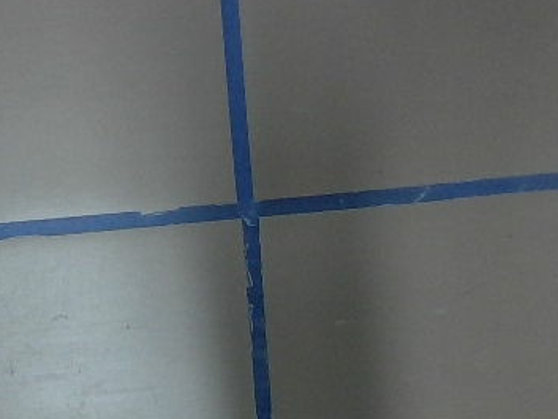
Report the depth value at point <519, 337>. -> About 47.3 cm
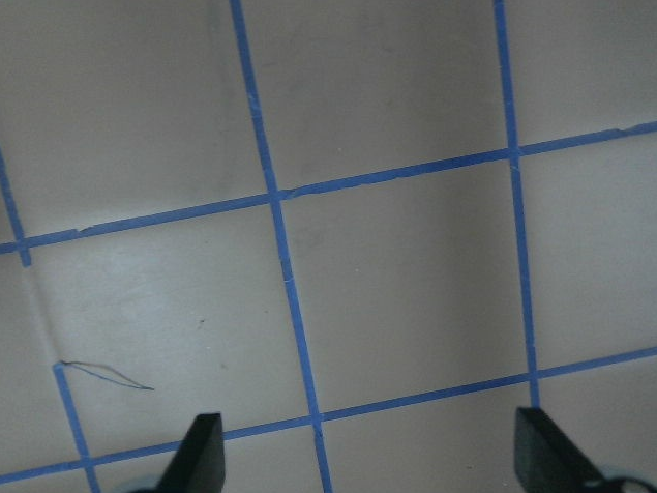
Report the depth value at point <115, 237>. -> About 46.6 cm
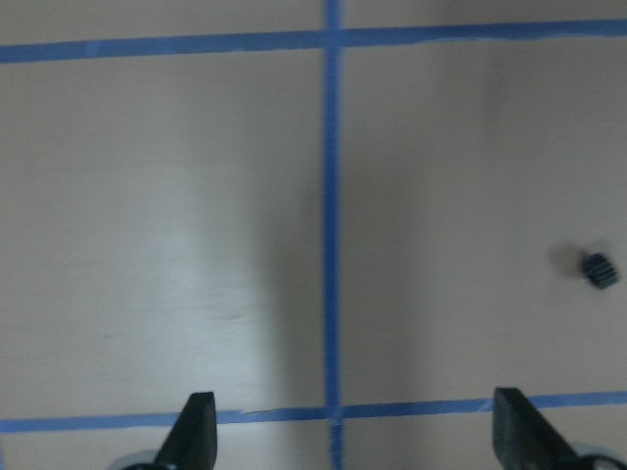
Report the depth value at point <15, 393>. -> About 32.8 cm
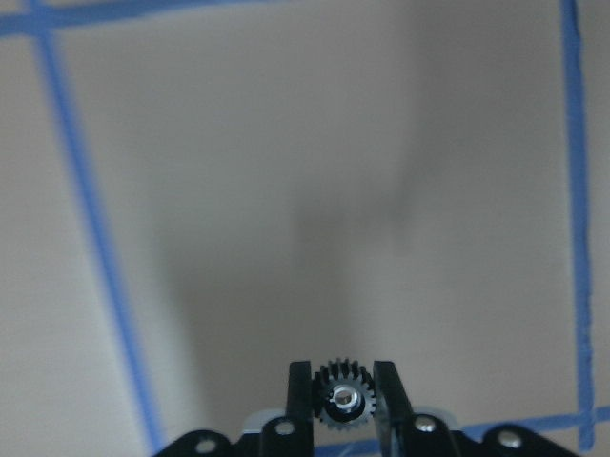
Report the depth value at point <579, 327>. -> About 25.2 cm
